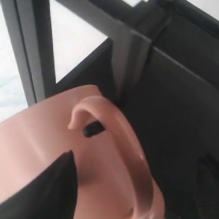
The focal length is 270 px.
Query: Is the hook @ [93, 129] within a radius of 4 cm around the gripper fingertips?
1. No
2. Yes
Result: 2
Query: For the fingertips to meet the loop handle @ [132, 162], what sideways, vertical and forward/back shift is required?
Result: 0.2 cm to the left, 0.8 cm up, 0.4 cm back
